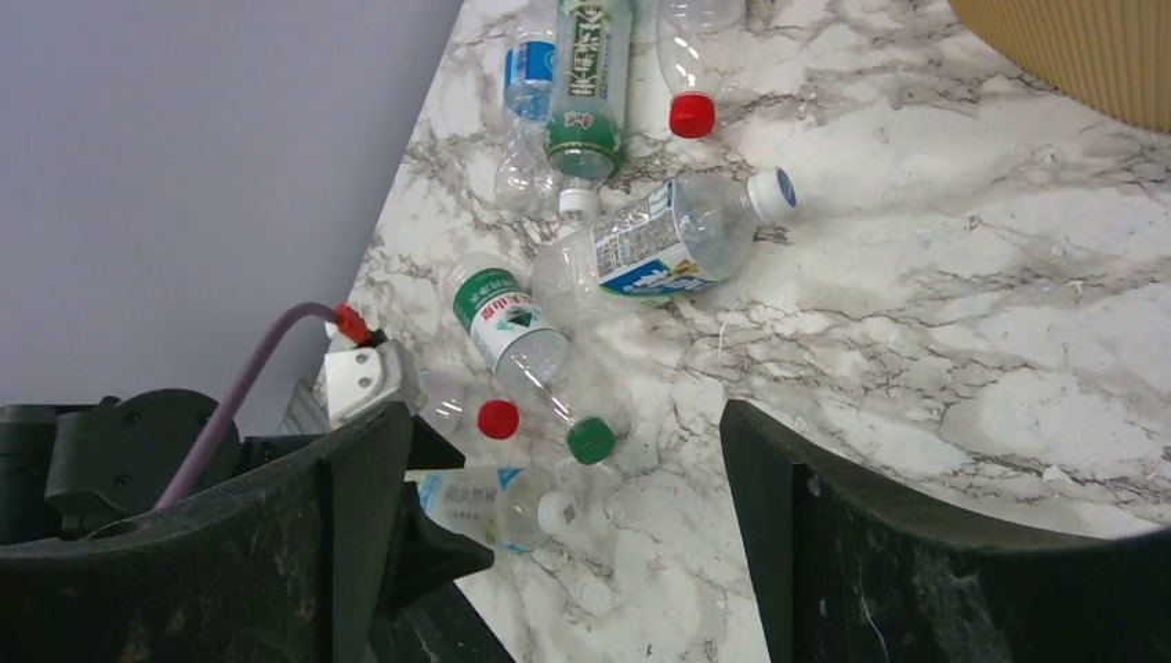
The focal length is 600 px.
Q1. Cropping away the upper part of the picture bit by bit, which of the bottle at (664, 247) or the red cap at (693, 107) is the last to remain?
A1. The bottle.

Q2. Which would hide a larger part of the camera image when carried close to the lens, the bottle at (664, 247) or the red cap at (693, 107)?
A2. The bottle.

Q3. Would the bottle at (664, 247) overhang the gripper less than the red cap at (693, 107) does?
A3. No.

